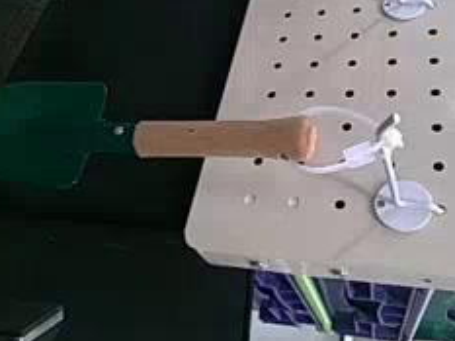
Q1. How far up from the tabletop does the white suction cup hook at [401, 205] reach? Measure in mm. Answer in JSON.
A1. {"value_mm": 89}

